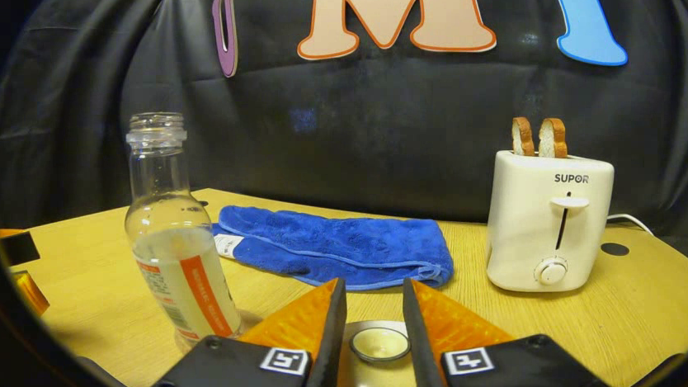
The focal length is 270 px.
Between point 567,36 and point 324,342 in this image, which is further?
point 567,36

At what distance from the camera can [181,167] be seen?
0.148 metres

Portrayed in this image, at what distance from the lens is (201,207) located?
164 mm

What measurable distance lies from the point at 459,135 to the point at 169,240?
1.484 ft

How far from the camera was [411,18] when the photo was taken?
36.6cm

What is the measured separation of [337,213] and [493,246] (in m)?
0.369

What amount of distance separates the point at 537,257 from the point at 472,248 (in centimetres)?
17.3

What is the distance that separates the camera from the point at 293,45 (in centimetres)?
46.8

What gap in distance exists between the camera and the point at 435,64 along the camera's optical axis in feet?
1.277

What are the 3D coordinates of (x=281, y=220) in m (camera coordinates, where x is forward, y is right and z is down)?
(0.445, -0.109, 0.055)

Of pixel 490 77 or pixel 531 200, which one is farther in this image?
pixel 490 77

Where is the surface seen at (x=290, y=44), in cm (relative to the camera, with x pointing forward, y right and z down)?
(47.0, -12.7, -35.2)

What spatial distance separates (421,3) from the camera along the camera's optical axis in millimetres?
344

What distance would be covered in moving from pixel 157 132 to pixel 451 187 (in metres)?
0.470

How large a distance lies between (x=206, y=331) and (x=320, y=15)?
581 millimetres

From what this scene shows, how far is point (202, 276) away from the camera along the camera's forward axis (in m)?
0.150

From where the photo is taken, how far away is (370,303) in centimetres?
26.7

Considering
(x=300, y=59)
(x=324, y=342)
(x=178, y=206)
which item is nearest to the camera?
(x=324, y=342)

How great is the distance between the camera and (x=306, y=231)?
1.336ft

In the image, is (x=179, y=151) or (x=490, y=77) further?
(x=490, y=77)

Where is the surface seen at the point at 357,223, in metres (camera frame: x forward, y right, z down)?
(0.408, 0.021, 0.053)

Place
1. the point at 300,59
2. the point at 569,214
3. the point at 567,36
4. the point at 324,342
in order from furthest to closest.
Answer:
the point at 300,59, the point at 567,36, the point at 569,214, the point at 324,342

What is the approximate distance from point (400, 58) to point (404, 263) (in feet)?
1.271
